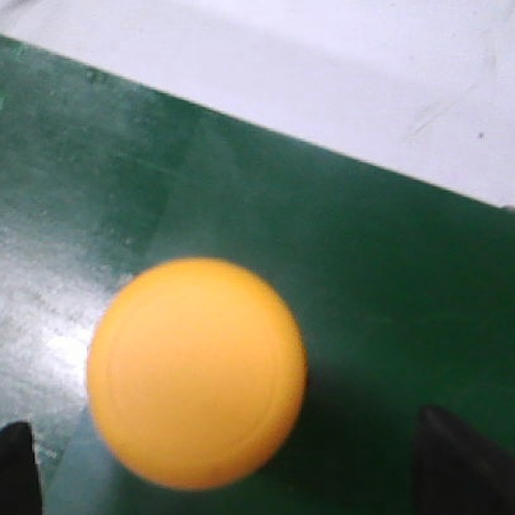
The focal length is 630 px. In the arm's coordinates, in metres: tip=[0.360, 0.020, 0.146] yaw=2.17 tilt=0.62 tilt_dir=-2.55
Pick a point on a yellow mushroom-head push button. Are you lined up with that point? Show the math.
Yellow mushroom-head push button: at (194, 364)
Spot straight below the gripper: (234, 464)
Error right in the image ≈ -0.006 m
Error up in the image ≈ 0.016 m
Image right, in the arm's axes = (cos(yaw), sin(yaw)) = (cos(2.17), sin(2.17)) = (-0.564, 0.826)
Image up, in the arm's axes = (-sin(yaw), cos(yaw)) = (-0.826, -0.564)
Move = error right × image right + error up × image up = -0.006 × (-0.564, 0.826) + 0.016 × (-0.826, -0.564) = (-0.010, -0.014) m
Goal = tip + move = (0.360, 0.020) + (-0.010, -0.014) = (0.350, 0.006) m
Distance to move = √((-0.010)² + (-0.014)²) = 0.017 m
Lined up (within 0.02 m)? 0.017 < 0.02, so yes
